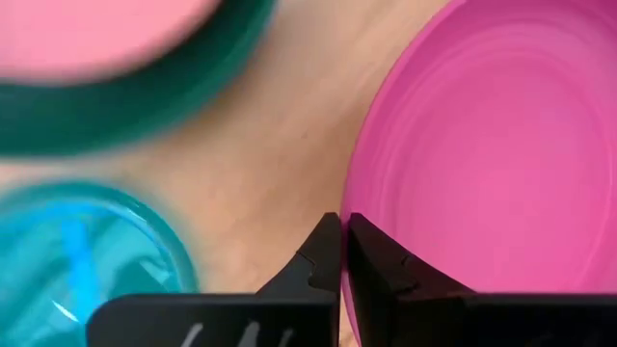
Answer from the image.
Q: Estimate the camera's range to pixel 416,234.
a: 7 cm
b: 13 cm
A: b
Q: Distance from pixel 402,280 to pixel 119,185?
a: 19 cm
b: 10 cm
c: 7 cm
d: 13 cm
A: a
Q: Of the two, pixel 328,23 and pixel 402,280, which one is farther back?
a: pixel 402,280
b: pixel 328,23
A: b
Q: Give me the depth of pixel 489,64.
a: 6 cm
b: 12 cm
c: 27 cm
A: b
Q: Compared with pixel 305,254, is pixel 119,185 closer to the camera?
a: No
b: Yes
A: a
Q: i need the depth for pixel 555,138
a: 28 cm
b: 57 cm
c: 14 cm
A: c
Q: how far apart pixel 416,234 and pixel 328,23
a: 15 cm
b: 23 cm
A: a
